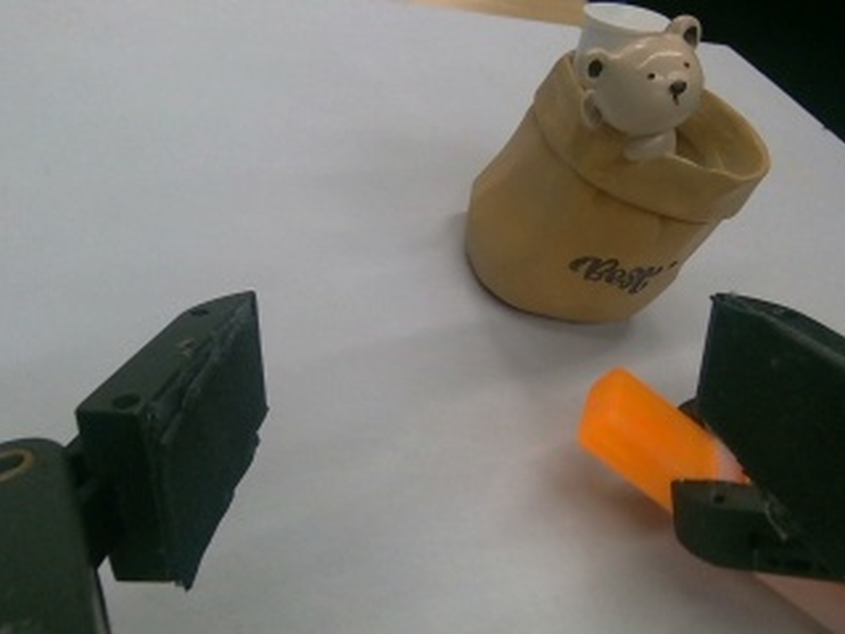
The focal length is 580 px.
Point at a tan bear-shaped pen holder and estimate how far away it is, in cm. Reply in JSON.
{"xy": [629, 165], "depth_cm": 16.8}
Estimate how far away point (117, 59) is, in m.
0.239
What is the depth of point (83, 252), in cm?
17.4
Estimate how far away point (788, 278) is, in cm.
30.5
